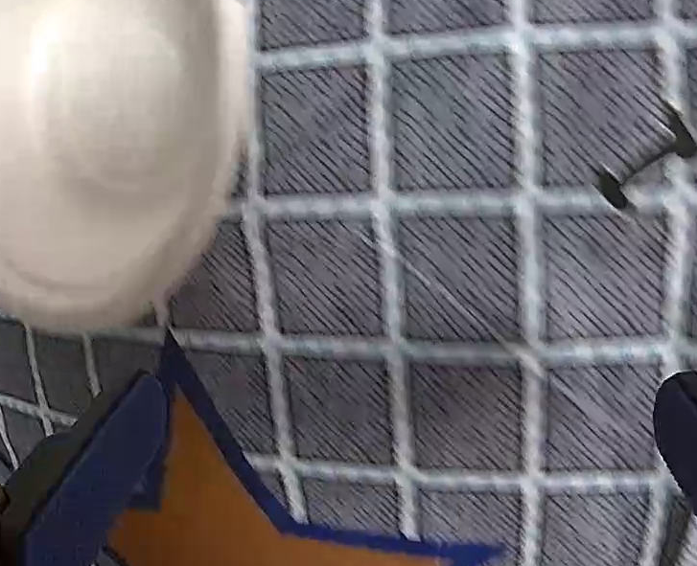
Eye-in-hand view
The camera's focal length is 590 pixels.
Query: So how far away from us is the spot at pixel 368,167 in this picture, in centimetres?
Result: 18.1 centimetres.
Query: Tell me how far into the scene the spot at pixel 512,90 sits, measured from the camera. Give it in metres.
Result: 0.162 metres.
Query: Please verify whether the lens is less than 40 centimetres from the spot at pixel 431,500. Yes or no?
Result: Yes.
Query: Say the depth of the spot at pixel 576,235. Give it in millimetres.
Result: 167 millimetres.
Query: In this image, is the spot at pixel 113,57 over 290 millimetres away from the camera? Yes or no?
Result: No.
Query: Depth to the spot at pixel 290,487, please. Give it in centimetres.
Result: 22.0 centimetres.
